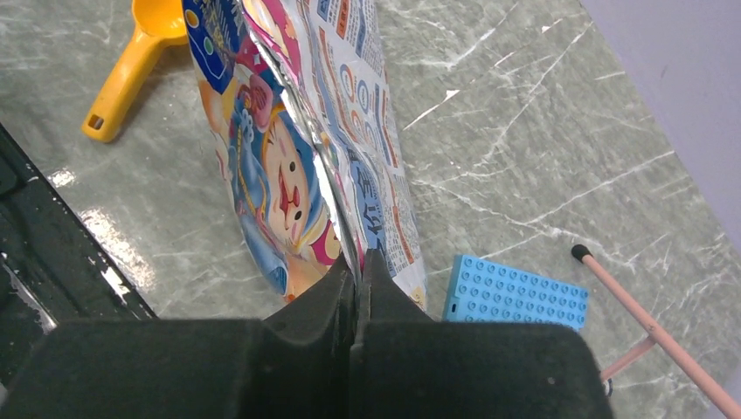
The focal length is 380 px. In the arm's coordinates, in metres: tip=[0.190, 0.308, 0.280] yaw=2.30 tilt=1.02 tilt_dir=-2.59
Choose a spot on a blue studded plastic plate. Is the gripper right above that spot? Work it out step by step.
Blue studded plastic plate: at (497, 292)
Going straight down, the gripper lands at: (303, 255)
Gap right in the image ≈ 0.230 m
Gap up in the image ≈ -0.046 m
Image right, in the arm's axes = (cos(yaw), sin(yaw)) = (cos(2.30), sin(2.30)) = (-0.666, 0.746)
Image up, in the arm's axes = (-sin(yaw), cos(yaw)) = (-0.746, -0.666)
Move = gap right × image right + gap up × image up = 0.230 × (-0.666, 0.746) + (-0.046) × (-0.746, -0.666) = (-0.119, 0.202) m
Target = tip + move = (0.190, 0.308) + (-0.119, 0.202) = (0.071, 0.510) m
Length of the move = √((-0.119)² + 0.202²) = 0.234 m
Lined up (within 0.02 m)? 0.234 ≥ 0.02, so no
